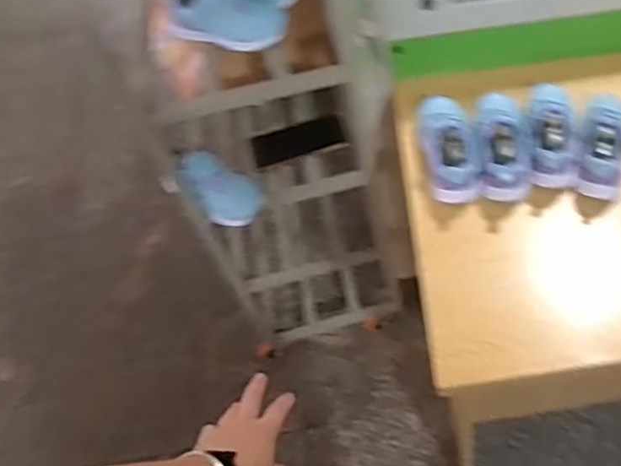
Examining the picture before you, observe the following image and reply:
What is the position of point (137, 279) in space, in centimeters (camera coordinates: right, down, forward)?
(-44.4, 11.0, 191.8)

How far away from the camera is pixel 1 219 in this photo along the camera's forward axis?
2121mm

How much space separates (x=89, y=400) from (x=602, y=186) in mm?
1366

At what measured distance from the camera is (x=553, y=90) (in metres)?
0.848

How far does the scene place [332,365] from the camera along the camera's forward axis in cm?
156.3

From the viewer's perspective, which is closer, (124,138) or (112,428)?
(112,428)

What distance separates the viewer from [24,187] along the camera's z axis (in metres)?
2.134

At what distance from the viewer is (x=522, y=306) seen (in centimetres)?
76.0

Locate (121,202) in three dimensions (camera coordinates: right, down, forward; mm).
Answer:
(-524, -102, 2023)

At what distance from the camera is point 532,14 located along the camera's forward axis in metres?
0.855

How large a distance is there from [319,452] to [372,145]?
762 mm

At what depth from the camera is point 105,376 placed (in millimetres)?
1750

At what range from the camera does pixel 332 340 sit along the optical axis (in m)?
1.579

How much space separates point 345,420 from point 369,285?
294mm

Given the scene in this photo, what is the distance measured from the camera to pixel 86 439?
1.724 metres

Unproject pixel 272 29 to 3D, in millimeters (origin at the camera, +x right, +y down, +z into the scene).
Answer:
(-50, -288, 912)

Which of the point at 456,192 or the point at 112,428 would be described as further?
the point at 112,428

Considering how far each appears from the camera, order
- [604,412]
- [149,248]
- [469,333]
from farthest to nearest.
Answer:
[149,248]
[604,412]
[469,333]

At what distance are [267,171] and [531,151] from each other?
0.486 meters

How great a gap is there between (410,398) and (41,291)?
109.6 centimetres

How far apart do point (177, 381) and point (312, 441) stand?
403 mm

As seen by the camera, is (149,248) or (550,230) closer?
(550,230)

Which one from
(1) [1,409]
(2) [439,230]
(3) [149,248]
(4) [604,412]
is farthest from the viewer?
(3) [149,248]
